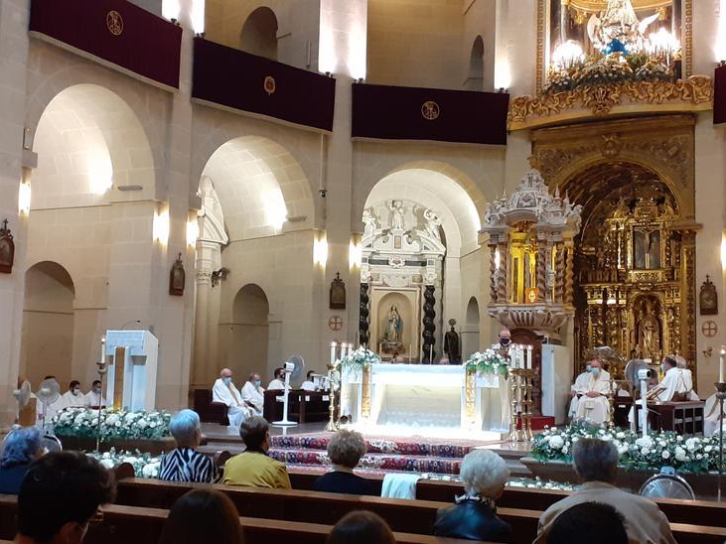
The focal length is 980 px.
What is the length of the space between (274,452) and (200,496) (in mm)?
11033

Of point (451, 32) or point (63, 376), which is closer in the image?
point (63, 376)

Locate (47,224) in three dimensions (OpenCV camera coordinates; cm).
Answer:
(-635, -95, 1990)

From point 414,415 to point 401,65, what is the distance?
496 inches

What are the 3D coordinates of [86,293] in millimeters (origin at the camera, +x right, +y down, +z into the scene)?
(-5367, 415, 19239)

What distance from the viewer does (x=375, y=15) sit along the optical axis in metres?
25.7

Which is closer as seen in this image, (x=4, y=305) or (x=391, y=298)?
(x=4, y=305)

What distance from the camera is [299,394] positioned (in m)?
18.8

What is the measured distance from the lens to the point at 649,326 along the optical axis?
72.7ft

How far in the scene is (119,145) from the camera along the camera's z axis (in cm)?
1865

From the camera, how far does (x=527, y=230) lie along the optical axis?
1966cm

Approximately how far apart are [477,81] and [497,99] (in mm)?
3932

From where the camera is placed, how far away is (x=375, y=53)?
25.8 m

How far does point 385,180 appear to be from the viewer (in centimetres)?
2492

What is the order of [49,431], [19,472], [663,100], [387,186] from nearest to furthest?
[19,472]
[49,431]
[663,100]
[387,186]

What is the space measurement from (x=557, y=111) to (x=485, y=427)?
859cm

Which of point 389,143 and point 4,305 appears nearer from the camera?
point 4,305

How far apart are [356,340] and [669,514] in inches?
632

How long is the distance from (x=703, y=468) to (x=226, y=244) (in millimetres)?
15410

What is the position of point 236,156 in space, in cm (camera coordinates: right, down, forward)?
(-282, -259, 2208)

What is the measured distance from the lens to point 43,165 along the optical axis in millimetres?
20009

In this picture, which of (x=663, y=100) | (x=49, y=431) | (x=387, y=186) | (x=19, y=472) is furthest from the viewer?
(x=387, y=186)

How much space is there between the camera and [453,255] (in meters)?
26.6
